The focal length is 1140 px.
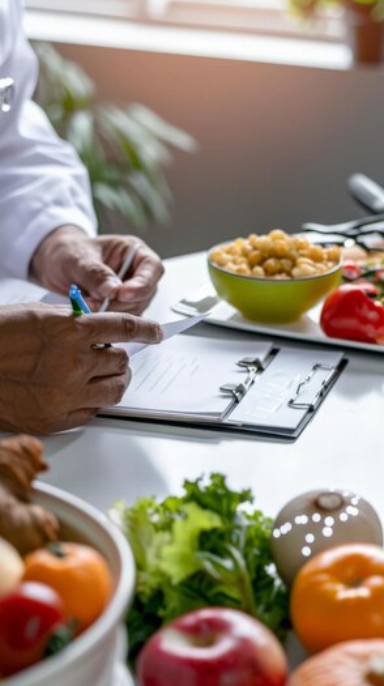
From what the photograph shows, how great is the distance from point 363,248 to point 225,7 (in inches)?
79.2

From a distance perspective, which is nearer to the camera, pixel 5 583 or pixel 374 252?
pixel 5 583

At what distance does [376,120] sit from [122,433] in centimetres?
202

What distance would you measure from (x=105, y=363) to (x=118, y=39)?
7.61ft

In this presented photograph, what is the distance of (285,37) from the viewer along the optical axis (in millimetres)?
3379

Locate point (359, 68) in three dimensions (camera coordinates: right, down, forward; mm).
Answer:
(447, -730, 3037)

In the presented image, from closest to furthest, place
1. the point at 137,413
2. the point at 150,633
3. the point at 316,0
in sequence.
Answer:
1. the point at 150,633
2. the point at 137,413
3. the point at 316,0

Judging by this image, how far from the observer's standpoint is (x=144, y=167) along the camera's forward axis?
10.2ft

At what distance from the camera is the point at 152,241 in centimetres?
343

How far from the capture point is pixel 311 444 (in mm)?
1186

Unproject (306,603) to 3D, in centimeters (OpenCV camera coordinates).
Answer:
(8, 17, 76)

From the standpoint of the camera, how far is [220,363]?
1.38 meters

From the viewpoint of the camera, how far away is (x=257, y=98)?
3.14 meters

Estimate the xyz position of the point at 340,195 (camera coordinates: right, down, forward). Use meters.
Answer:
(0.41, -0.41, 3.13)

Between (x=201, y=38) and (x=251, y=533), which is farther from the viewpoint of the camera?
(x=201, y=38)

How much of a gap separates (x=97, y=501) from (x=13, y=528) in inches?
15.7

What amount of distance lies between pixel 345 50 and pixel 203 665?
111 inches

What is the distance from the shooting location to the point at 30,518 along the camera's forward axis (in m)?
0.67

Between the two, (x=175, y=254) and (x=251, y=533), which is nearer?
(x=251, y=533)

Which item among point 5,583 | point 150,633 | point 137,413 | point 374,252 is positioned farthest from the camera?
point 374,252

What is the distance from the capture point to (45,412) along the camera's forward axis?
46.8 inches

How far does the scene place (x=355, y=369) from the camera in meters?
1.40

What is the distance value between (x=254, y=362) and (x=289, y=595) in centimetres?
55
